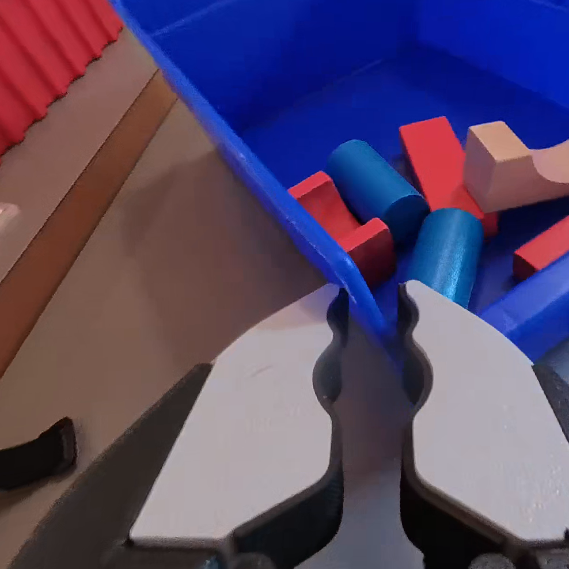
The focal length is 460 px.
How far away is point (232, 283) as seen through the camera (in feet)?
0.871

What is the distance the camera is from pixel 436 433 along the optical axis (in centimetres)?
7.4

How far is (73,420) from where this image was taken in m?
0.241

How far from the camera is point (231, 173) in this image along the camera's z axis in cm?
33.8

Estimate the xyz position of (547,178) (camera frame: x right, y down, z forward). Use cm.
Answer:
(11.6, -4.6, 19.0)

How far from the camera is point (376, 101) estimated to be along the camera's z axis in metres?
0.324

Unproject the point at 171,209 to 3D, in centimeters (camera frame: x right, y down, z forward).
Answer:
(-7.0, -4.7, 33.3)

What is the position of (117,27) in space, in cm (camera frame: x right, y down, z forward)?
(-15.2, -24.4, 51.0)

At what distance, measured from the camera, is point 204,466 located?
0.075m

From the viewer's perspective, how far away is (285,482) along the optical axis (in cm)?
7.0

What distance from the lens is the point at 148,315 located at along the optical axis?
10.68 inches

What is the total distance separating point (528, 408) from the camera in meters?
0.076
